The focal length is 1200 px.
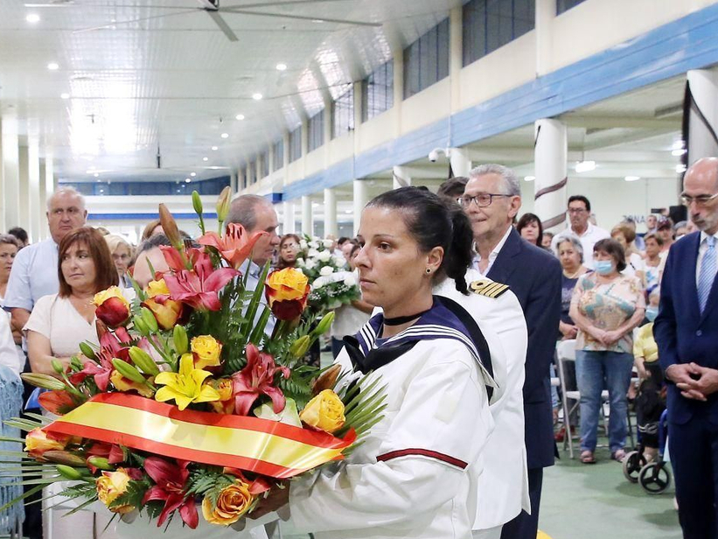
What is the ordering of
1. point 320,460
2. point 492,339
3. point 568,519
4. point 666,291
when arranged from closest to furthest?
point 320,460, point 492,339, point 666,291, point 568,519

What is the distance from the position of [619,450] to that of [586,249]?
4.01m

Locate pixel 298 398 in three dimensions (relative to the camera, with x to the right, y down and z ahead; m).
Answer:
(-0.11, 0.25, 2.27)

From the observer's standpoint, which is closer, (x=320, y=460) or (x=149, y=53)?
(x=320, y=460)

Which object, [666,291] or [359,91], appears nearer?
[666,291]

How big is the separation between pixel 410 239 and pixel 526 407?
179 centimetres

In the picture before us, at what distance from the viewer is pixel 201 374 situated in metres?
2.22

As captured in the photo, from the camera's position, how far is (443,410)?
2.18 metres

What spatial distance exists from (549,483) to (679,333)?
3.55m

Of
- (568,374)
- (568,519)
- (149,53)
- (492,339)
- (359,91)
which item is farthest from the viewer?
(359,91)

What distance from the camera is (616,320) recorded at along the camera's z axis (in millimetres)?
8606

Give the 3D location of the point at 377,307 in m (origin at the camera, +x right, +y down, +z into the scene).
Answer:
(0.04, 0.08, 2.47)

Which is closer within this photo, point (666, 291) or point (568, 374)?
point (666, 291)

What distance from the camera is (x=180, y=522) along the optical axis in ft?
8.05

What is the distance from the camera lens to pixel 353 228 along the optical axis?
35.2 m

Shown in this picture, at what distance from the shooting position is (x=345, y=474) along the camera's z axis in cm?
218

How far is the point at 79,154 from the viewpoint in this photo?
43.5 m

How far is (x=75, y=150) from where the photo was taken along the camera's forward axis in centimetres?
4222

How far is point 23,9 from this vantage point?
1971cm

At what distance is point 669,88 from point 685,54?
260cm

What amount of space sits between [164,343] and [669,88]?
47.1 feet

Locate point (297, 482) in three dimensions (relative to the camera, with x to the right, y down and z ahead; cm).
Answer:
(-11, 40, 221)

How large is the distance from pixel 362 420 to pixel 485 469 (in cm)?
129
